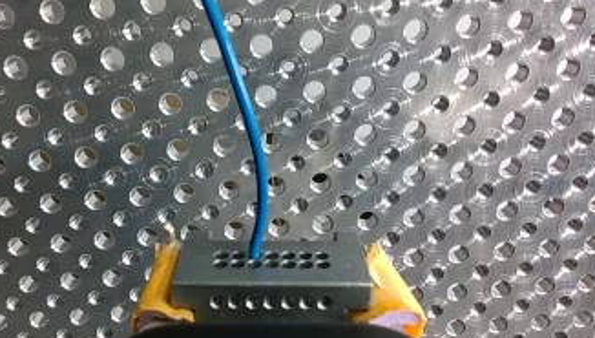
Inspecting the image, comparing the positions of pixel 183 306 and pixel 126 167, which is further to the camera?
pixel 126 167

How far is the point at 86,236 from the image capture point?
0.245 m

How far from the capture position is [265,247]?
124mm

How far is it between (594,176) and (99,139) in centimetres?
21.2

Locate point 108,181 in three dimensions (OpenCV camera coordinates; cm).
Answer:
(-8.3, 0.6, 23.7)

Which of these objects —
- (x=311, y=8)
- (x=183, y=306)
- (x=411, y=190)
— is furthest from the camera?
(x=411, y=190)

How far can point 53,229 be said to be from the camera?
0.799ft

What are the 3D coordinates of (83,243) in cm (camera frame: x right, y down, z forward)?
(-9.9, 3.4, 24.7)

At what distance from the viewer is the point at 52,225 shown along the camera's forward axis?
0.796ft

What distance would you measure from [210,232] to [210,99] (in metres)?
0.062

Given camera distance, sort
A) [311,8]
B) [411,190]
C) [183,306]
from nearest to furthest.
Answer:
[183,306] → [311,8] → [411,190]

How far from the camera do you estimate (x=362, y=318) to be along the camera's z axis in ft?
0.372

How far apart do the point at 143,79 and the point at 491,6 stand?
0.140 meters

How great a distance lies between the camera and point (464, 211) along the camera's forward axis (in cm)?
24.8

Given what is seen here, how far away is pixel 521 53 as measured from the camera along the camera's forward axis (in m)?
0.225

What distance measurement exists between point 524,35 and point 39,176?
0.684 ft

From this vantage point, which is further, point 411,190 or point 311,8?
point 411,190

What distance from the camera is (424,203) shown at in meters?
0.245

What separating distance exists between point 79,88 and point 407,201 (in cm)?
14.8

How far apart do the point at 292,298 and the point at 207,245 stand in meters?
0.025

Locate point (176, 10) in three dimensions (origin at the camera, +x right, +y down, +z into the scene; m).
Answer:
(-0.047, -0.062, 0.213)

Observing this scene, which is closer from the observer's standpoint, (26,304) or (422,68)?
(422,68)

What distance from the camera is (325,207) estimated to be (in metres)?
0.244
